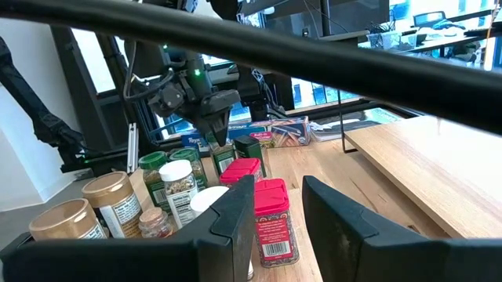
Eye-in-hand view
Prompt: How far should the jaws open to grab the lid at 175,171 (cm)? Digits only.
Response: 4.1

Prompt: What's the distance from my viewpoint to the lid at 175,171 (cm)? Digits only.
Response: 34.5

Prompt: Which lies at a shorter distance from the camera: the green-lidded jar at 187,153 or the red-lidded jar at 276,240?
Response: red-lidded jar

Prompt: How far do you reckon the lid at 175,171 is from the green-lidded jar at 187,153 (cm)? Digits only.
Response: 13.0

